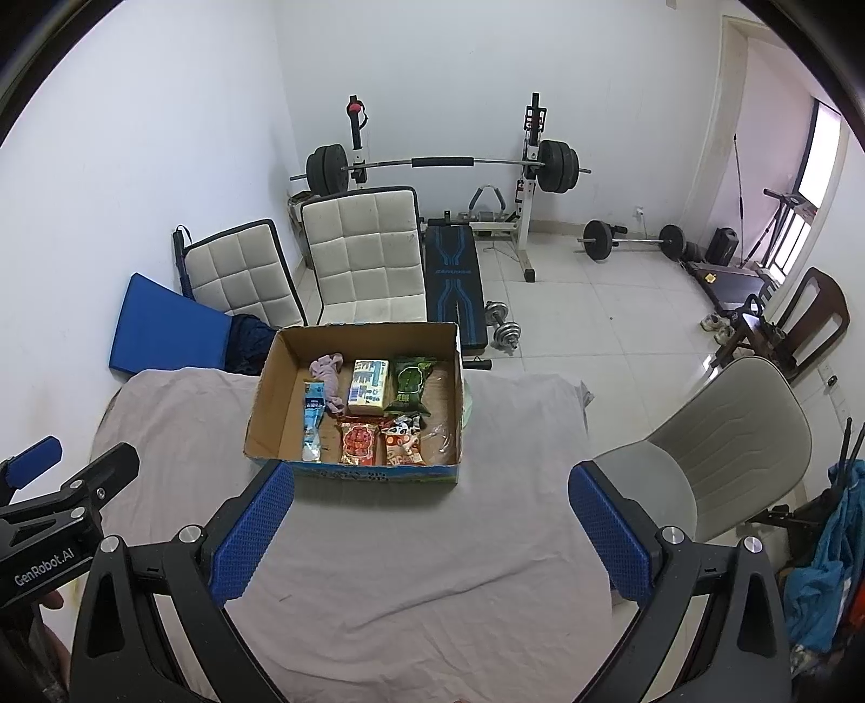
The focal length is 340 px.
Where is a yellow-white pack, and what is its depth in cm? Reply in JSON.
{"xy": [369, 387], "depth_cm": 56.4}
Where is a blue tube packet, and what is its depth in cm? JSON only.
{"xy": [312, 422], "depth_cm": 54.6}
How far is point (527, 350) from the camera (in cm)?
156.3
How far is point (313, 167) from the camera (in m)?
1.437
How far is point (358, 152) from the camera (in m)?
1.499
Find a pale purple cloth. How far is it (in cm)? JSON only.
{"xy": [328, 373], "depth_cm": 58.7}
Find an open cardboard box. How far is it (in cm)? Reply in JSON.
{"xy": [268, 403], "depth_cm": 52.9}
